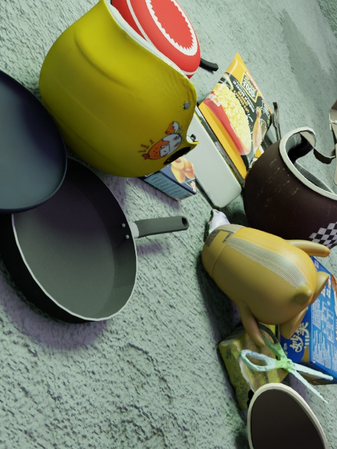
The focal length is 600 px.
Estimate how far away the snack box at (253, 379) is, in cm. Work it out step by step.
Edge pixels: (237, 327), (281, 382)
Actual size across the view ≈ 12.0 cm
Size in pixels = √((281 - 237)² + (382 - 327)²) = 70 px
Depth = focal length × actual size / size in pixels = 600 × 12.0 / 70 = 102.9 cm
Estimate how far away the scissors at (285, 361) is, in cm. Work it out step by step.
Edge pixels: (257, 324), (331, 380)
Actual size across the view ≈ 14.9 cm
Size in pixels = √((331 - 257)² + (380 - 324)²) = 93 px
Depth = focal length × actual size / size in pixels = 600 × 14.9 / 93 = 96.1 cm
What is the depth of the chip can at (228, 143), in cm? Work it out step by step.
Edge pixels: (257, 108), (242, 180)
Actual size across the view ≈ 15.0 cm
Size in pixels = √((257 - 242)² + (180 - 108)²) = 74 px
Depth = focal length × actual size / size in pixels = 600 × 15.0 / 74 = 121.6 cm
